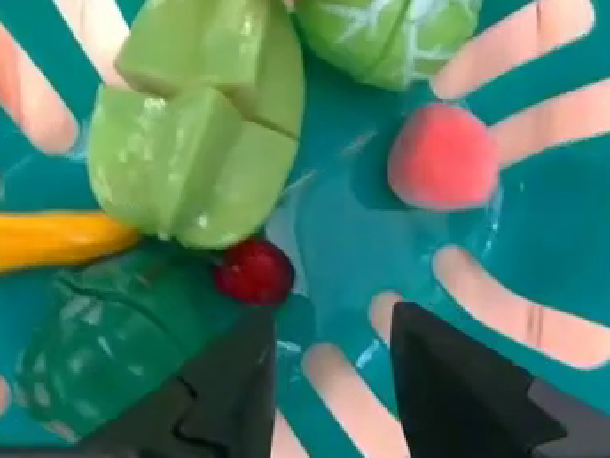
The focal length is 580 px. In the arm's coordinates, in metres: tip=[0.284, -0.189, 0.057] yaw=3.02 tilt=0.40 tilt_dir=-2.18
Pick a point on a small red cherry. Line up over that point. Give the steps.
Small red cherry: pixel (254, 279)
Where the gripper would land: (281, 295)
Offset right in the picture ≈ -0.010 m
Offset up in the picture ≈ 0.006 m
Picture right, in the arm's axes = (cos(yaw), sin(yaw)) = (cos(3.02), sin(3.02)) = (-0.993, 0.121)
Picture up, in the arm's axes = (-sin(yaw), cos(yaw)) = (-0.121, -0.993)
Move = offset right × picture right + offset up × picture up = -0.010 × (-0.993, 0.121) + 0.006 × (-0.121, -0.993) = (0.009, -0.007) m
Target = tip + move = (0.284, -0.189) + (0.009, -0.007) = (0.293, -0.196) m
Length of the move = √(0.009² + (-0.007)²) = 0.011 m
Lined up before moving (within 0.02 m)? 0.011 < 0.02, so yes
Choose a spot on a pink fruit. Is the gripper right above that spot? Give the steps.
Pink fruit: pixel (442, 167)
Where the gripper would land: (281, 295)
Offset right in the picture ≈ 0.042 m
Offset up in the picture ≈ 0.036 m
Picture right, in the arm's axes = (cos(yaw), sin(yaw)) = (cos(3.02), sin(3.02)) = (-0.993, 0.121)
Picture up, in the arm's axes = (-sin(yaw), cos(yaw)) = (-0.121, -0.993)
Move = offset right × picture right + offset up × picture up = 0.042 × (-0.993, 0.121) + 0.036 × (-0.121, -0.993) = (-0.046, -0.031) m
Target = tip + move = (0.284, -0.189) + (-0.046, -0.031) = (0.238, -0.220) m
Length of the move = √((-0.046)² + (-0.031)²) = 0.055 m
Lined up (within 0.02 m)? 0.055 ≥ 0.02, so no
